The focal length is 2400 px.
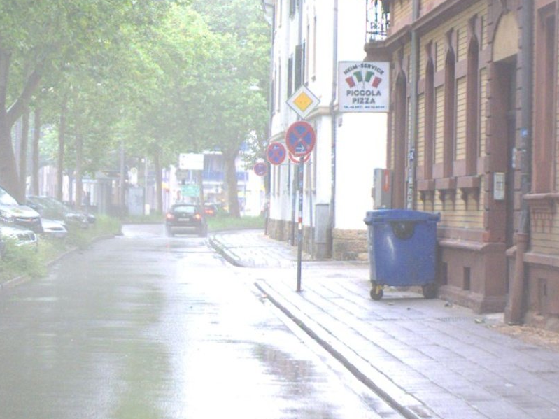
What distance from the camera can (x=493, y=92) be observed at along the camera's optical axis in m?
33.0

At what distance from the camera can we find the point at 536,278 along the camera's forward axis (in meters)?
27.5

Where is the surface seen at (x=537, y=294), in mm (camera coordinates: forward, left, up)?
(27370, -2933, -961)

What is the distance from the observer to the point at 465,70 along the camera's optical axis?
117 ft

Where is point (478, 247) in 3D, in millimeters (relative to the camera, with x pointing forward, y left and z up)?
(33861, -2801, -532)

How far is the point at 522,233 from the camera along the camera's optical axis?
30.2 meters

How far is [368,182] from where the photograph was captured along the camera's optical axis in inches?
2268

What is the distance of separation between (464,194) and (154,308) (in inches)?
210

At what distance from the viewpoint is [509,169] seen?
30557mm

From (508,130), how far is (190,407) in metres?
9.91

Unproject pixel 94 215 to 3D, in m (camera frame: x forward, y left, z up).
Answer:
(77.35, 5.98, -0.18)

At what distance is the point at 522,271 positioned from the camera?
30.2 metres

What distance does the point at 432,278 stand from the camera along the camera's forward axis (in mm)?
35226

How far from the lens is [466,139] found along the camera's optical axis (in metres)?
35.6
